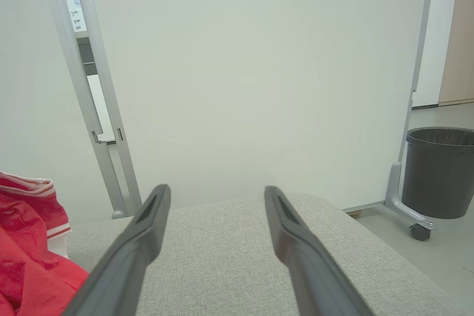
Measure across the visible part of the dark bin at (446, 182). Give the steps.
Physical span ~ 36.3 cm
Endpoints: (441, 218), (454, 127)
Span in the image = sqrt((454 - 441)**2 + (218 - 127)**2) = 92 px
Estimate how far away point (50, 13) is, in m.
0.578
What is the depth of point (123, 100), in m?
0.662
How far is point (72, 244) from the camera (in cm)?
39.9
